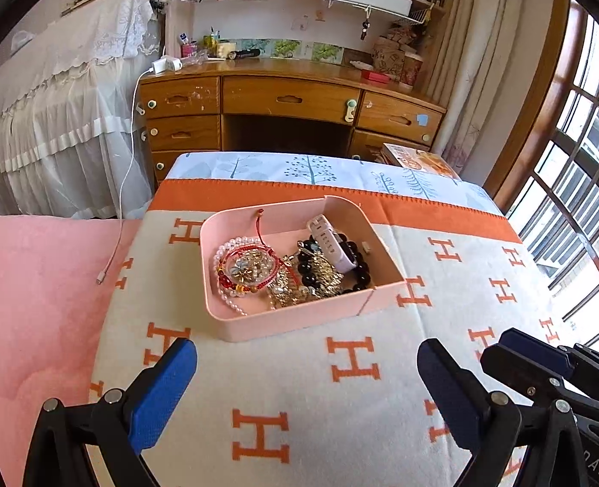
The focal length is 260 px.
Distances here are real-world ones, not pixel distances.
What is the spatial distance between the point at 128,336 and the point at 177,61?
1013 millimetres

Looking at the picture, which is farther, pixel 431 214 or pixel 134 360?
pixel 431 214

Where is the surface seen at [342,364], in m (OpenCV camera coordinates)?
(0.039, 0.109, 0.218)

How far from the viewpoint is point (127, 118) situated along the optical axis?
0.846 metres

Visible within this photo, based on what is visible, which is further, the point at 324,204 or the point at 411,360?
the point at 324,204

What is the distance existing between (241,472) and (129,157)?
3.862 ft

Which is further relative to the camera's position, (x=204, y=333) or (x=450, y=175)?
(x=450, y=175)

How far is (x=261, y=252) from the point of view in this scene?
0.279 meters

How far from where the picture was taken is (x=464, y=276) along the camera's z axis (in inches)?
12.15

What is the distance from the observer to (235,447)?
157 mm

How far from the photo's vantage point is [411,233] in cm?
35.2

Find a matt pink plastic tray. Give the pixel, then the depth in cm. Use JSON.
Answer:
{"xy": [297, 318], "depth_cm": 21.8}

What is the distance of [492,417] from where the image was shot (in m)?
0.050

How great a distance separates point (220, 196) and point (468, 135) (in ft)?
3.226

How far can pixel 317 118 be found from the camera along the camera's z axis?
2.934 feet

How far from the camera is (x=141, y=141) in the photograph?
955 millimetres

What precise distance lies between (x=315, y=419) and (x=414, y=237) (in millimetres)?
271

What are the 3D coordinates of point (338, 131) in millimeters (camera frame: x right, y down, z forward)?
(169, -501, 1091)
